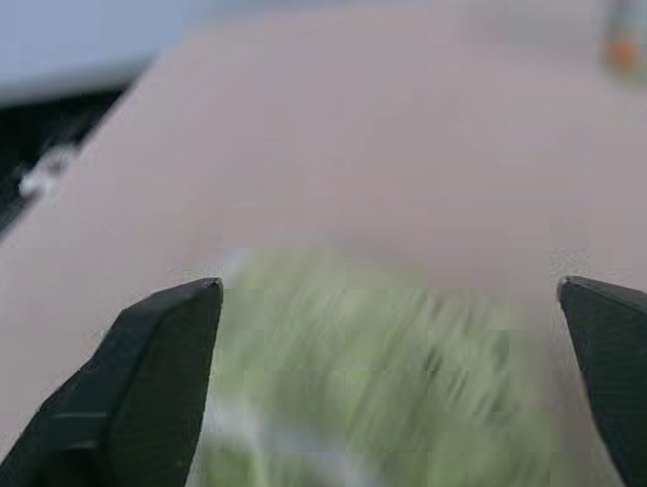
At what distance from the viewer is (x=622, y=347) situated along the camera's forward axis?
7.9 centimetres

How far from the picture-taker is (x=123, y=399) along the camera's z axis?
6.1 cm

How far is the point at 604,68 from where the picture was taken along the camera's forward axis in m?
0.317

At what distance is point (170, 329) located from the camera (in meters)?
0.076

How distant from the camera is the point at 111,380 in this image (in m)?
0.063

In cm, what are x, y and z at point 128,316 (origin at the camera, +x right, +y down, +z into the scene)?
(-2.9, 1.1, 7.6)

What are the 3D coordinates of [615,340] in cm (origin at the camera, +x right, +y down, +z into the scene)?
(4.9, 1.6, 8.1)

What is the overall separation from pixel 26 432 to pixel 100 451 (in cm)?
1.0

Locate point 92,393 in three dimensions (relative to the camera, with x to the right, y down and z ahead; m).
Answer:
(-0.028, 0.018, 0.062)

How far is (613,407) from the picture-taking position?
8.1cm

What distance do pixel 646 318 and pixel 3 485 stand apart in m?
0.086

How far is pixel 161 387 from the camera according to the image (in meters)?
0.070

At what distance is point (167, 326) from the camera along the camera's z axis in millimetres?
75

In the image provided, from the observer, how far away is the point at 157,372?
7.0 centimetres
